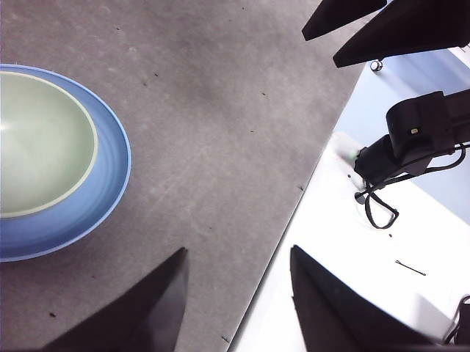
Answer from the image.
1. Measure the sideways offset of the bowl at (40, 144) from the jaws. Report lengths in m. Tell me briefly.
The lateral offset of the bowl at (40, 144) from the gripper fingertips is 0.18m left.
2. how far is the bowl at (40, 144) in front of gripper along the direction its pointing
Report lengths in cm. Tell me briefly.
To be level with the bowl at (40, 144), the gripper must still advance 19cm.
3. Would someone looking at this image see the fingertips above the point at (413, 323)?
Yes.
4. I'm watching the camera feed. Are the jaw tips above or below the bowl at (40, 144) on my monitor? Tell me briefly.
In the photo, the jaw tips are below the bowl at (40, 144).
